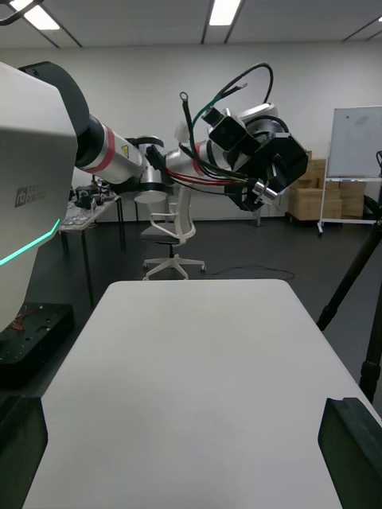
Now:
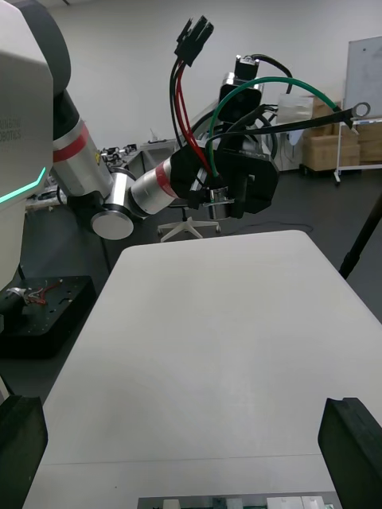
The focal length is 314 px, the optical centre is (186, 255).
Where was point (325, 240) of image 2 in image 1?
[306, 288]
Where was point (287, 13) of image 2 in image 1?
[281, 77]
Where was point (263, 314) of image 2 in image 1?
[243, 362]
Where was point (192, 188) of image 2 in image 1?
moved
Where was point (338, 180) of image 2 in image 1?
[321, 231]
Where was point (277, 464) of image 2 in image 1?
out of view
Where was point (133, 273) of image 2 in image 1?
[118, 309]
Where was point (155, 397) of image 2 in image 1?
[131, 440]
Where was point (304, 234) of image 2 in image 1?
[285, 283]
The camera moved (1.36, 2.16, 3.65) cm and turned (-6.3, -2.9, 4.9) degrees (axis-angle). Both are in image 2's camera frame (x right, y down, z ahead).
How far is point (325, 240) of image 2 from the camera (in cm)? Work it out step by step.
Same point in image 1: (306, 288)
Lens distortion: small
Without the rotation = (306, 288) rotated by (6.3, 2.9, -4.9) degrees = (325, 242)
Disparity in y = 242 - 240 = 2 px, too small to triangulate
Estimated depth ≈ 283.4 cm
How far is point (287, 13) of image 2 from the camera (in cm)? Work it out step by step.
Same point in image 1: (281, 77)
Lens distortion: too large to triangulate
Estimated depth ≈ 415.1 cm
